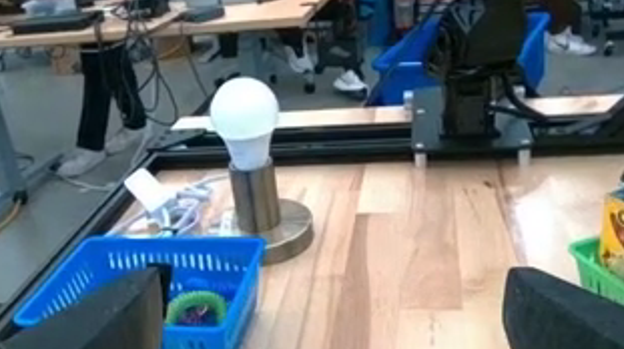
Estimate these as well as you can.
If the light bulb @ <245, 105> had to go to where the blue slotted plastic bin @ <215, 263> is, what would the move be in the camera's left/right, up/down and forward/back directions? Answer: left by 21 millimetres / down by 127 millimetres / back by 35 millimetres
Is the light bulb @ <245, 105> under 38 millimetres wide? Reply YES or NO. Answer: NO
